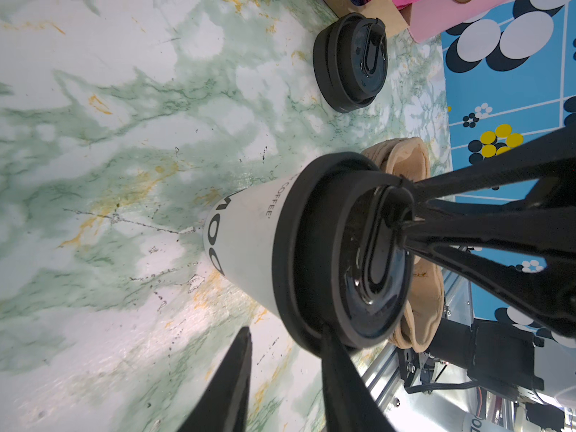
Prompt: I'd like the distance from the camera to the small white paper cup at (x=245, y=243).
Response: 11.4 cm.

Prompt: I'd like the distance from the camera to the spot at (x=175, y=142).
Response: 16.3 cm.

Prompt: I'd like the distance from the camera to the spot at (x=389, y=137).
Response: 36.5 cm.

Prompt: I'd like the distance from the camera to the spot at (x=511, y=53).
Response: 50.1 cm.

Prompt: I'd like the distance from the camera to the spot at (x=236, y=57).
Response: 19.1 cm.

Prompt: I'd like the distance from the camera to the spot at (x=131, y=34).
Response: 14.2 cm.

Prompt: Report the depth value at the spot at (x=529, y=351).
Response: 33.7 cm.

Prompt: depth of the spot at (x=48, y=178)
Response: 12.3 cm.

